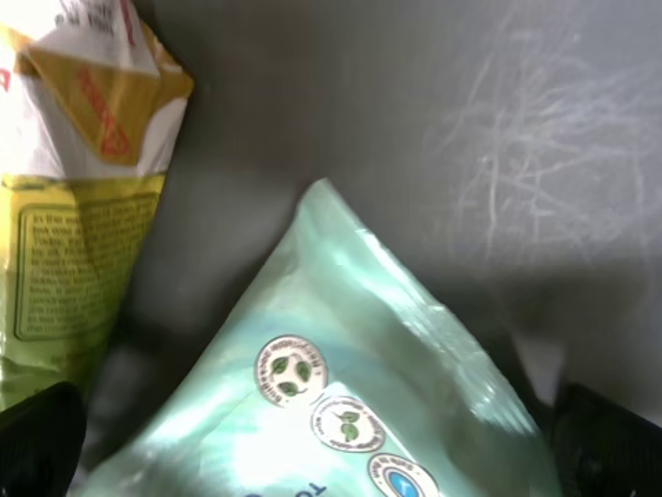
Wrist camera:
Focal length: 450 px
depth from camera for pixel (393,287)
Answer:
I'd estimate 9.8 cm.
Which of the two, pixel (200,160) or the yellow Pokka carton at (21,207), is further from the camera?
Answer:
Probably pixel (200,160).
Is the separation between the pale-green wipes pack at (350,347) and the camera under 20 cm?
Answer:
Yes
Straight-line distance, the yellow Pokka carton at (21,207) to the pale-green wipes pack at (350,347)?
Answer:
roughly 6.9 cm
